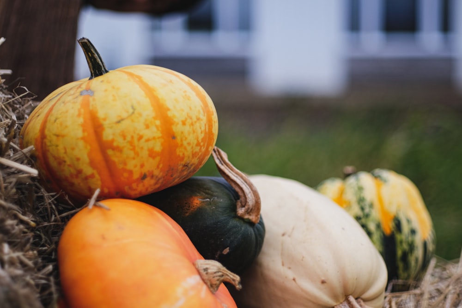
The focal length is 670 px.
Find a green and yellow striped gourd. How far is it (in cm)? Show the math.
Position in the image: (388, 217)
Opposite edges: (346, 171), (428, 264)
Span in pixels = sqrt((428 - 346)**2 + (264 - 171)**2) = 124 px
True span ~ 12.9 cm
Distance from the camera = focal length * true span / span in pixels = 670 * 12.9 / 124 = 69.7 cm
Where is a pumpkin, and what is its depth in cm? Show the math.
Position in the image: (121, 130)
Opposite edges: (21, 144), (216, 118)
Span in pixels = sqrt((216 - 21)**2 + (144 - 118)**2) = 197 px
True span ~ 14.7 cm
Distance from the camera = focal length * true span / span in pixels = 670 * 14.7 / 197 = 50.0 cm
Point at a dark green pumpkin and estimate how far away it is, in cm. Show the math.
Position in the image: (216, 214)
Opposite edges: (181, 182), (259, 252)
Span in pixels = sqrt((259 - 181)**2 + (252 - 182)**2) = 105 px
True span ~ 8.5 cm
Distance from the camera = focal length * true span / span in pixels = 670 * 8.5 / 105 = 54.2 cm
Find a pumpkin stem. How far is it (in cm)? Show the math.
Position in the image: (240, 186)
Opposite edges: (215, 146), (258, 220)
Span in pixels = sqrt((258 - 215)**2 + (220 - 146)**2) = 86 px
True span ~ 7.1 cm
Distance from the camera = focal length * true span / span in pixels = 670 * 7.1 / 86 = 55.3 cm
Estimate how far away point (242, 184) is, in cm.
55.2
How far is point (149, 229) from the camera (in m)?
0.465
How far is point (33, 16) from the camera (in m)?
0.720
